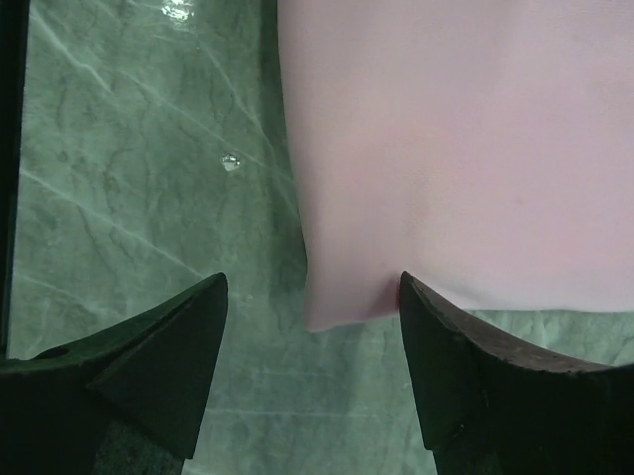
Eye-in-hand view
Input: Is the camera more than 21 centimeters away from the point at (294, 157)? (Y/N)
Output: N.
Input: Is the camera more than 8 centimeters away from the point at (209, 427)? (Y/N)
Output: Y.
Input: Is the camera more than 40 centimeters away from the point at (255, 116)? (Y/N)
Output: N.
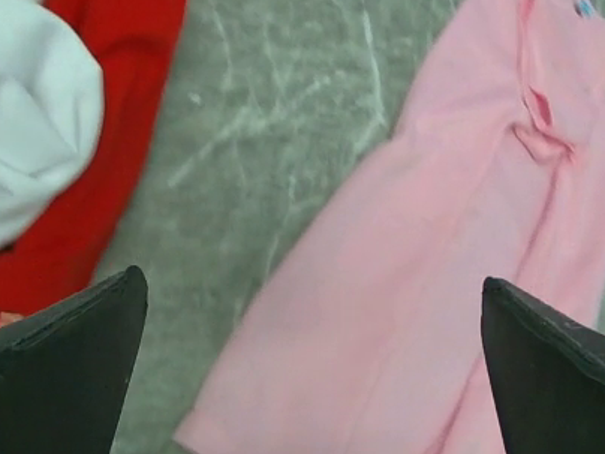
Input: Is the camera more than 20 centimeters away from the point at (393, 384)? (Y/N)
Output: Y.
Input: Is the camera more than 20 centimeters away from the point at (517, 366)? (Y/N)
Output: N.
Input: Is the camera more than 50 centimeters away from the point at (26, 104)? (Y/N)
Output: N.
